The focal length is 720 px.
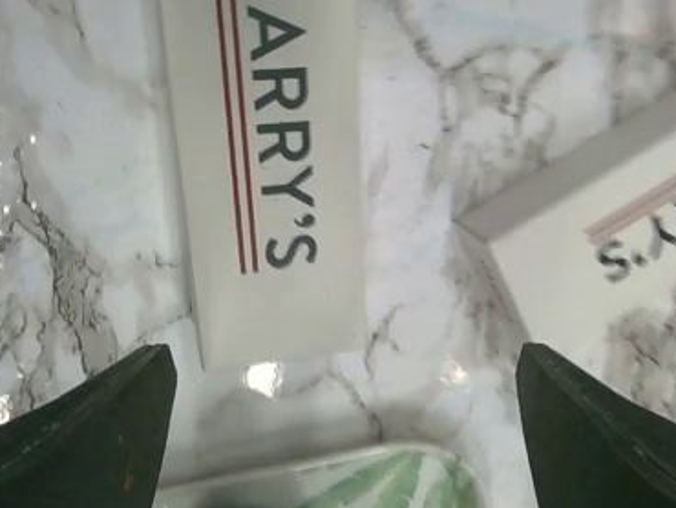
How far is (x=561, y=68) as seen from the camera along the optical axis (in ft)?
0.877

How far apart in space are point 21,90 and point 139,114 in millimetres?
37

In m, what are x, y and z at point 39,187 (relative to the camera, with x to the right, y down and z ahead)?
(-0.099, -0.022, 0.242)

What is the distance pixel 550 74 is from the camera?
26.7cm

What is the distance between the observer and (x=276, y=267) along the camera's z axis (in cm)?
23.3

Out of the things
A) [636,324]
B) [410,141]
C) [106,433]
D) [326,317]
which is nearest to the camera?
[106,433]

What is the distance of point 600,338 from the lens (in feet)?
1.019

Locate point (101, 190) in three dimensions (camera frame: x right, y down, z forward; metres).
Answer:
(-0.080, -0.021, 0.247)

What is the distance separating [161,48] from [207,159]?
0.046 m

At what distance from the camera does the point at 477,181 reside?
27.5 cm

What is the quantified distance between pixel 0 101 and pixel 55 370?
9.6cm

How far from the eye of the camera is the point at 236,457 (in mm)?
290

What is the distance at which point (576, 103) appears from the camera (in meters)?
0.273

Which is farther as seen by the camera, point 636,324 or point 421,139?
point 636,324

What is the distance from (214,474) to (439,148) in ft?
0.515

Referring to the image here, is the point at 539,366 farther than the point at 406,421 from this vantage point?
No

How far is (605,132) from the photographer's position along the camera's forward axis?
27.8 centimetres

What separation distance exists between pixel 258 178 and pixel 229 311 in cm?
4.5

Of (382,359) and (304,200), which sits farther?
(382,359)

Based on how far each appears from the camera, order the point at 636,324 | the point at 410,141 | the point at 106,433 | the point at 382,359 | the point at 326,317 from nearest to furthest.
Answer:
the point at 106,433 < the point at 326,317 < the point at 410,141 < the point at 382,359 < the point at 636,324

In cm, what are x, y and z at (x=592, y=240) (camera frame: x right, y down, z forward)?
(9.2, -0.5, 25.5)

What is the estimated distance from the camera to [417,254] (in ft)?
0.916

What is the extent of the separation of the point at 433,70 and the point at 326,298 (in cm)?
9.1
